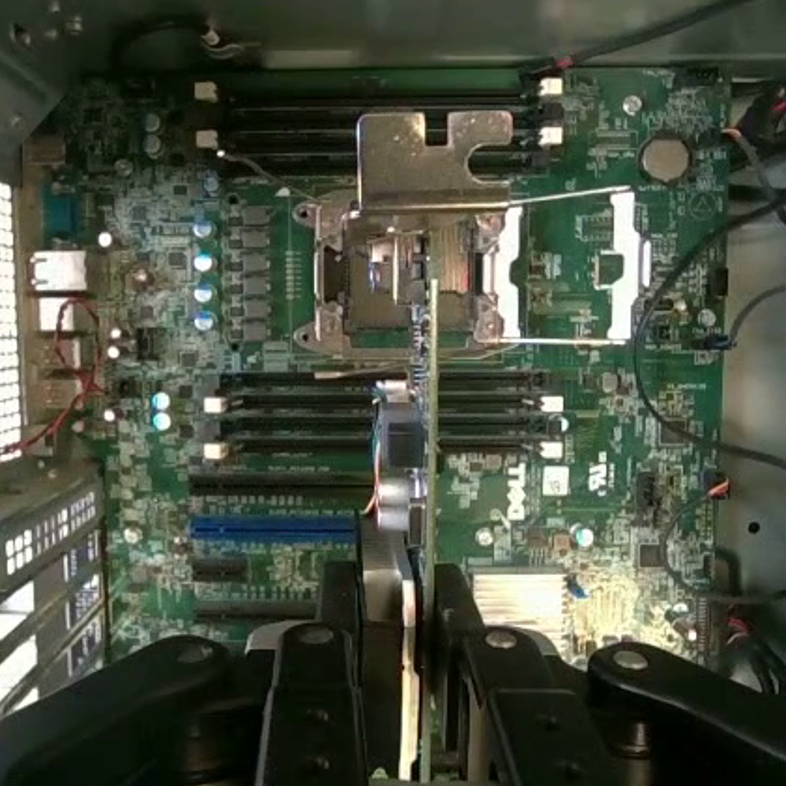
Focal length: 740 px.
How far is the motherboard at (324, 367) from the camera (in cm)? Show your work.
Real span ≈ 29.9 cm
Endpoints: (49, 367), (719, 367)
Apparent span = 719 − 49 = 670 px
Distance from the camera = focal length × real span ÷ apparent span = 740 × 29.9 ÷ 670 = 33.0 cm
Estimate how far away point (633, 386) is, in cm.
33.0
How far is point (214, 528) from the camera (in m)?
0.335
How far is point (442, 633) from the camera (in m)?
0.123
